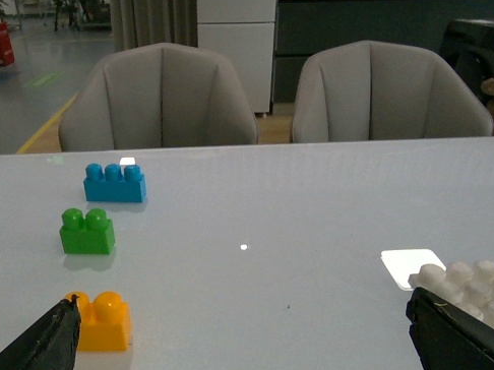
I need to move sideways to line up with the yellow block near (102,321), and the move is 9.7 cm left.
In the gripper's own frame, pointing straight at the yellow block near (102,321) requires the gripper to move down.
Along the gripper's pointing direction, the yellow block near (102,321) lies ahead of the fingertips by 20.0 cm.
